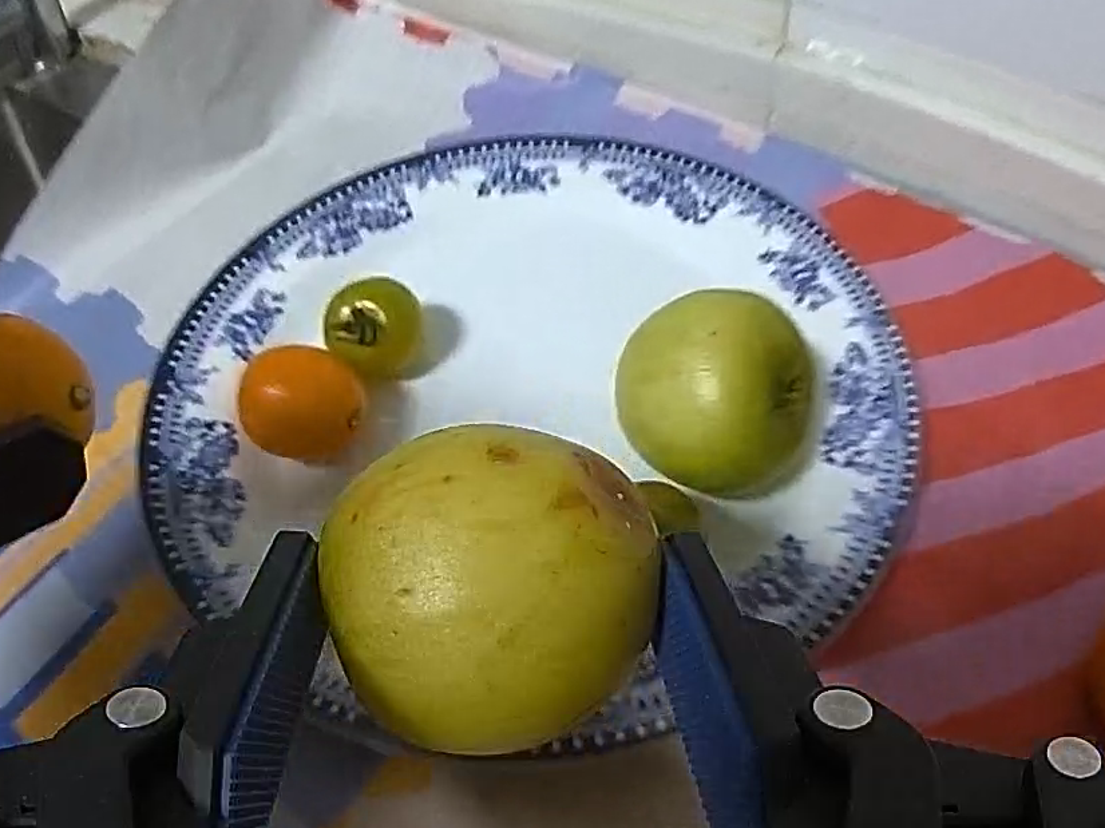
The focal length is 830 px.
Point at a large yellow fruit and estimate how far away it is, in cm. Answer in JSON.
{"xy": [490, 587], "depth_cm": 9.8}
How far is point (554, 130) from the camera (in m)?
0.309
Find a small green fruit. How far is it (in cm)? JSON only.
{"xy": [372, 323], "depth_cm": 22.5}
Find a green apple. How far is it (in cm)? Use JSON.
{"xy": [713, 389], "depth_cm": 17.5}
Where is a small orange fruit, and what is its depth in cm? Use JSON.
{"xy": [303, 400], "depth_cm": 20.8}
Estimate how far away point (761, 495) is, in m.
0.193
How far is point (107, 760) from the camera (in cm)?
6.7
